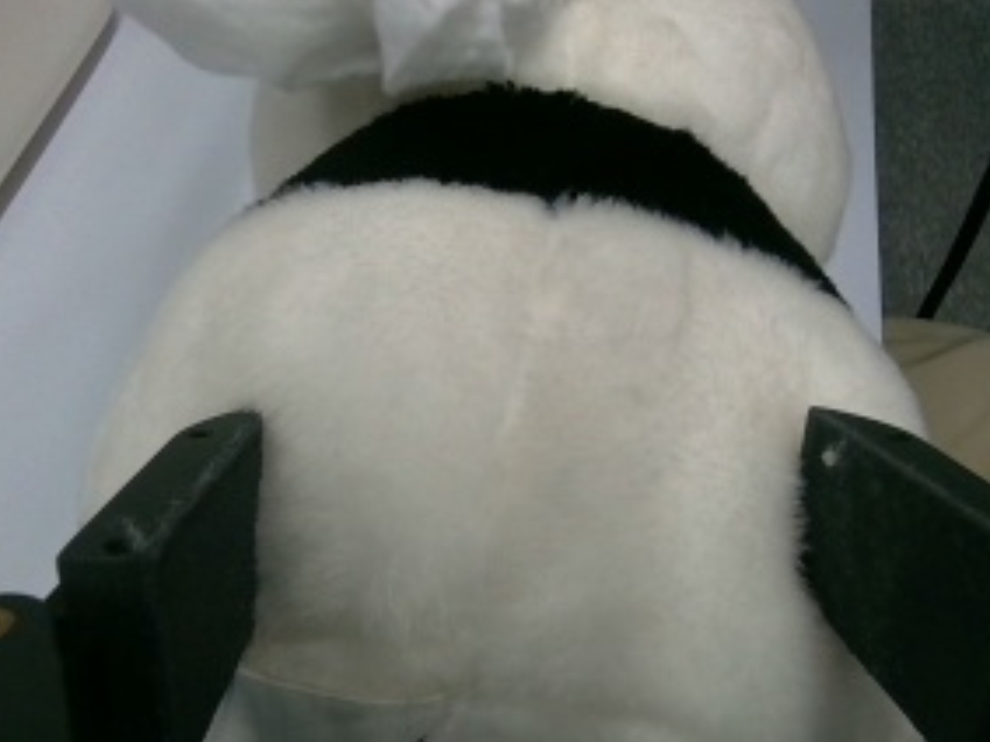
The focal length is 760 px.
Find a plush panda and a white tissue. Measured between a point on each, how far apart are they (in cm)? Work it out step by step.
Plush panda: at (515, 313), depth ≈ 9.5 cm
White tissue: at (439, 43), depth ≈ 10.7 cm
Difference across the image ≈ 4.1 cm
Depth difference = 10.7 − 9.5 = 1.2 cm
Total distance = √(difference across the image² + depth difference²) = √(4.1² + 1.2²) = 4.3 cm
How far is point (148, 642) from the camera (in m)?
0.065
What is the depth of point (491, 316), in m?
0.094
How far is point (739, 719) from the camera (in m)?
0.086
